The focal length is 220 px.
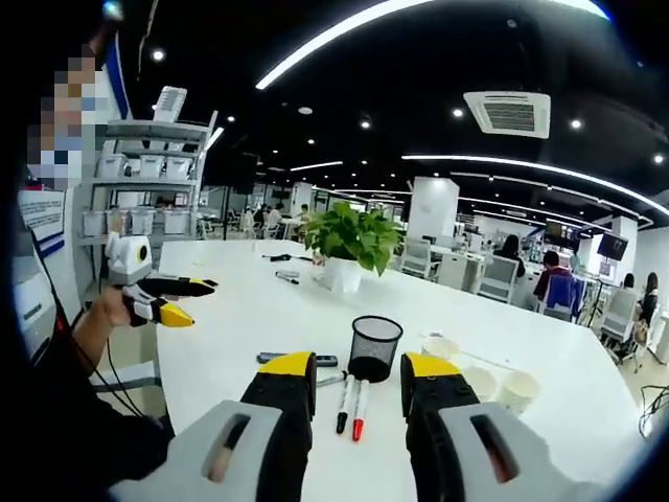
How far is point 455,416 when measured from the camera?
0.148 ft

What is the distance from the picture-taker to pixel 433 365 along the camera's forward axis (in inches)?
3.14

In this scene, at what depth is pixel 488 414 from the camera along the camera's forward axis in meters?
0.04

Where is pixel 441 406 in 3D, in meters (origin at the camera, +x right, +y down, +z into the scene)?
(0.029, 0.048, 0.054)

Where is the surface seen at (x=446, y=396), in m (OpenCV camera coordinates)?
(0.033, 0.048, 0.058)

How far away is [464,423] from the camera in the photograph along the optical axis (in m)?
0.04

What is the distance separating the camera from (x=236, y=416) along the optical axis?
5.2 centimetres

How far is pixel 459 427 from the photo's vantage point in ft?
0.13

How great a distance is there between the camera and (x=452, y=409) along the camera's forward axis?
0.05 m

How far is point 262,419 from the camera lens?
5.2cm

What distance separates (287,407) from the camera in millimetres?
62
